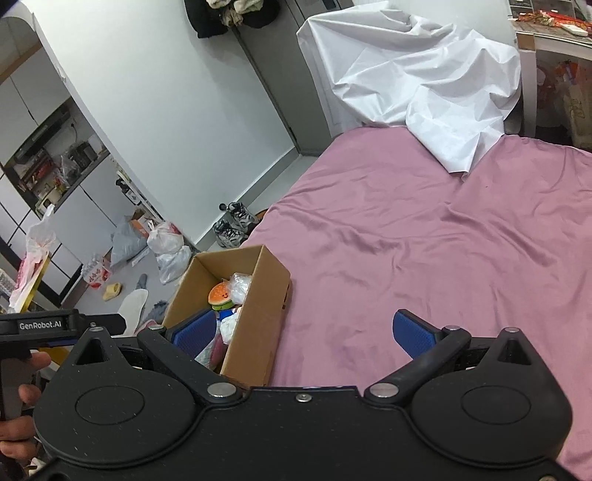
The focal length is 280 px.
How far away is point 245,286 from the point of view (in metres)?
0.396

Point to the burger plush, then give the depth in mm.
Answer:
(221,295), 438 mm

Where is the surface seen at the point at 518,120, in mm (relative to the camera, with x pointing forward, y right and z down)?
(489, 543, -313)

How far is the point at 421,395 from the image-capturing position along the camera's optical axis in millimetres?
52

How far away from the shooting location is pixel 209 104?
1281 mm

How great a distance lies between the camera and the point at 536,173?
33.4 cm

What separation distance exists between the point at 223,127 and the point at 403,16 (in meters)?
1.077

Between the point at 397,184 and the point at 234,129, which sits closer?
the point at 397,184

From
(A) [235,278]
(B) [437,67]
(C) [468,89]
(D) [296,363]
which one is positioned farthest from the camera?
(B) [437,67]

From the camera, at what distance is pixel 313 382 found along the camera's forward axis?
1.020 feet

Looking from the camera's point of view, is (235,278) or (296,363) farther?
(235,278)

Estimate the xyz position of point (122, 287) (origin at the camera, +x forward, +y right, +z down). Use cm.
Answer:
(164.8, -128.8, 31.1)

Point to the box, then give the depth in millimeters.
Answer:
(259, 318), 340 millimeters

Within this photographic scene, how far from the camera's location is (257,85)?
56.45 inches

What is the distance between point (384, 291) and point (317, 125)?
4.468ft

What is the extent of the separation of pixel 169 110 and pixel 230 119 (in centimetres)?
36.1

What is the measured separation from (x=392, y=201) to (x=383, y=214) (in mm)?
34

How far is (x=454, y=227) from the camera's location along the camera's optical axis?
0.363 m

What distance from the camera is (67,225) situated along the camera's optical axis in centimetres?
173.6
